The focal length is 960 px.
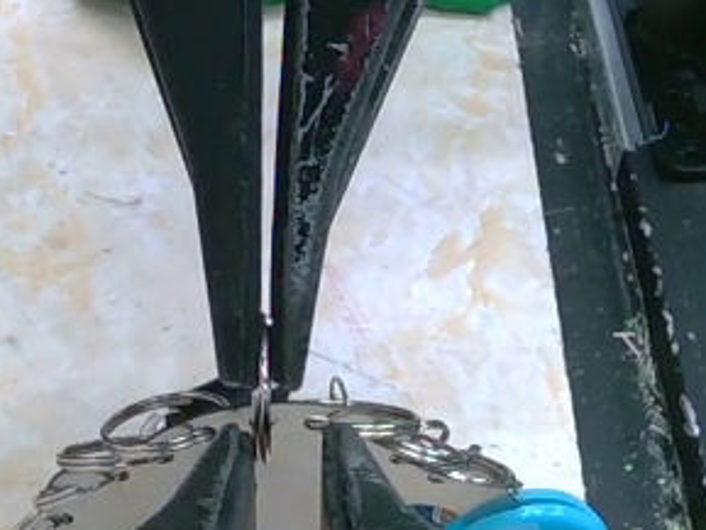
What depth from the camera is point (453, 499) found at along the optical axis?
16.9cm

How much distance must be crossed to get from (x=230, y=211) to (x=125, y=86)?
36.0 cm

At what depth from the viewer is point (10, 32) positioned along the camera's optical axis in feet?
1.620

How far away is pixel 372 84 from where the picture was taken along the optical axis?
12.7 centimetres

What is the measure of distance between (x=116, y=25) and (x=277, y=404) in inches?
15.68

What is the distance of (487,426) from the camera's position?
0.352 meters

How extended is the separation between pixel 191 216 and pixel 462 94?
15.0 centimetres

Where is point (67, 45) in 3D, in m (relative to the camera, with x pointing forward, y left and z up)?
(0.490, 0.148, 0.113)

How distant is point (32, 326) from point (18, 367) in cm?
2.0

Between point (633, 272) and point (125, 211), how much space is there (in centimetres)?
22.2

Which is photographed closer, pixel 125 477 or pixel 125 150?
pixel 125 477

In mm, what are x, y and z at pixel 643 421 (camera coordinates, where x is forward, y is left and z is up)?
(371, -111, -60)

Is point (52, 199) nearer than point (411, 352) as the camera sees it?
No

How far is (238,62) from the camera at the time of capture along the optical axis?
121mm

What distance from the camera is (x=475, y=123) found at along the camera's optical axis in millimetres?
461

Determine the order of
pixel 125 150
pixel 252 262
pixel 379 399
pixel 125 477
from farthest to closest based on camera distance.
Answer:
1. pixel 125 150
2. pixel 379 399
3. pixel 125 477
4. pixel 252 262

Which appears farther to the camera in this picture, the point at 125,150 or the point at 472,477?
the point at 125,150

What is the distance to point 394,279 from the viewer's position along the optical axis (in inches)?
15.59

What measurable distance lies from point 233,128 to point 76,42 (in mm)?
399

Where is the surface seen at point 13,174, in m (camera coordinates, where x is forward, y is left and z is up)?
(0.425, 0.154, 0.041)

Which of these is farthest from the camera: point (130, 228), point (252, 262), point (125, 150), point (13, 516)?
point (125, 150)

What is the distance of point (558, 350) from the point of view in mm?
376

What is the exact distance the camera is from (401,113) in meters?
0.463
